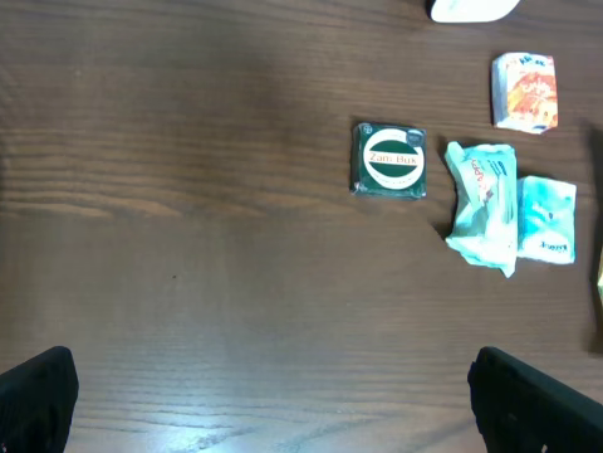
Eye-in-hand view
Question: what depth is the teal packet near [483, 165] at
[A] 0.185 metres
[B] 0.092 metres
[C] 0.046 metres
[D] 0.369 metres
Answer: [D] 0.369 metres

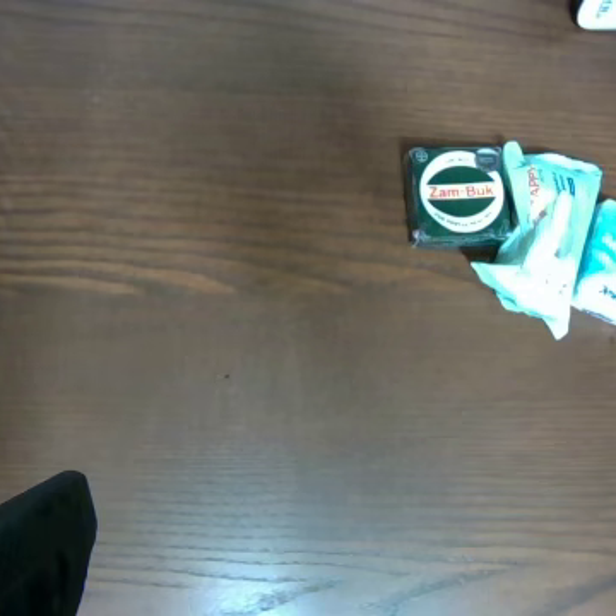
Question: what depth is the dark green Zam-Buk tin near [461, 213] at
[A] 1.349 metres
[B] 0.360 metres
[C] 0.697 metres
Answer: [B] 0.360 metres

